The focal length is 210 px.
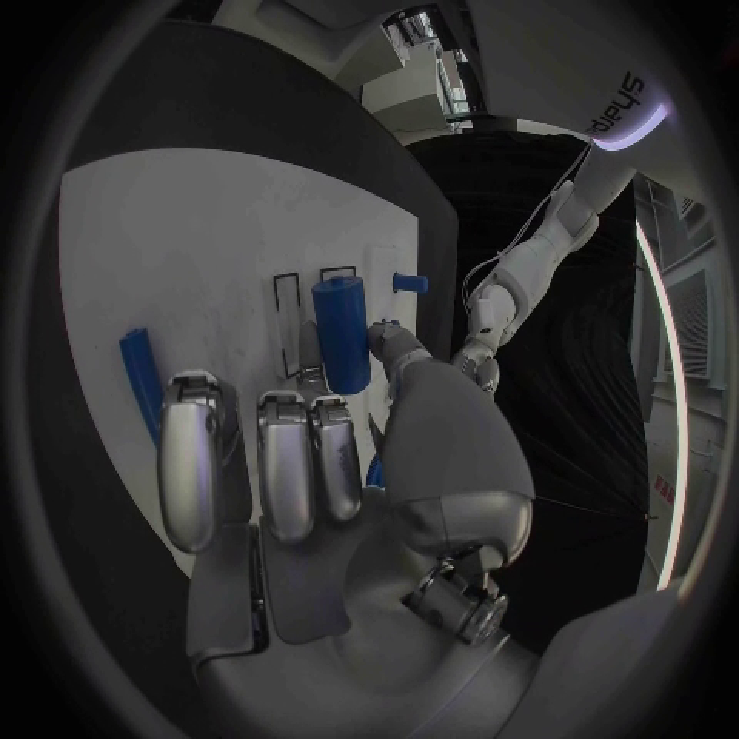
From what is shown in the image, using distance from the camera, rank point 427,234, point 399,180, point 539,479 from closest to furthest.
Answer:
point 399,180
point 427,234
point 539,479

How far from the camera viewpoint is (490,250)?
3.284ft

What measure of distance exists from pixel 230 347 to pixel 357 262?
13.3 cm

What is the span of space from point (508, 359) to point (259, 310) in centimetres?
100.9

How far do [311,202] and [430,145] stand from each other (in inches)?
58.47

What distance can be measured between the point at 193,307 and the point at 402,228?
25.7 cm

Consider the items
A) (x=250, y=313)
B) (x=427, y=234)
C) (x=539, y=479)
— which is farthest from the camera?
(x=539, y=479)

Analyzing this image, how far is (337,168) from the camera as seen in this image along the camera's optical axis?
14.9cm

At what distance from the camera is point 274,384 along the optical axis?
0.458 ft

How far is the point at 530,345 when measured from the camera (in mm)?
770

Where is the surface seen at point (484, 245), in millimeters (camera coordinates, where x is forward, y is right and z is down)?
(1016, 708, -581)

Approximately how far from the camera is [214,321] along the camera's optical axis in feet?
0.318

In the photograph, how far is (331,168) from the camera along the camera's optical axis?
5.63 inches

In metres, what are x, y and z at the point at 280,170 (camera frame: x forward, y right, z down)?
(0.108, -0.056, -0.107)

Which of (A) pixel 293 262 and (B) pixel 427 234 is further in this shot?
(B) pixel 427 234

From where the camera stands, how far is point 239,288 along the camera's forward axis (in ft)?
0.347

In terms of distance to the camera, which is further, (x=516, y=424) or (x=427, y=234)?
(x=516, y=424)

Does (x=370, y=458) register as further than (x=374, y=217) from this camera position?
Yes

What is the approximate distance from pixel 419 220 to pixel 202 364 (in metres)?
0.344

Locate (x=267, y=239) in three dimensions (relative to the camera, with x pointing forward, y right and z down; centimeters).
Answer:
(11.3, -6.1, -6.6)

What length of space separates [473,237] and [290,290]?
4.241 ft

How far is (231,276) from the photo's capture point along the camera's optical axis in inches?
3.94

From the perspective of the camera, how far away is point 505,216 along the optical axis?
3.001ft
